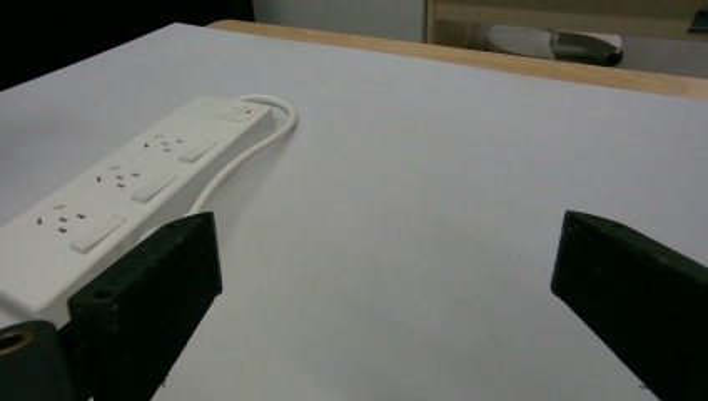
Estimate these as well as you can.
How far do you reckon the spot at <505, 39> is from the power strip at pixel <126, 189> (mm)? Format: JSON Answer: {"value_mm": 1848}
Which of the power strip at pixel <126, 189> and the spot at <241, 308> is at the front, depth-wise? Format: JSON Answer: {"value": "spot at <241, 308>"}
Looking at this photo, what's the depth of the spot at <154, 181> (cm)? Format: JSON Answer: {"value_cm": 24.6}
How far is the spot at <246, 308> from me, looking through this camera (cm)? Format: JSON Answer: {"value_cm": 19.7}
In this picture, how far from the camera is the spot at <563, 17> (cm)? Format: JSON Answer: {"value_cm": 122.3}
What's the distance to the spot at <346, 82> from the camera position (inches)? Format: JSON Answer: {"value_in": 15.3}
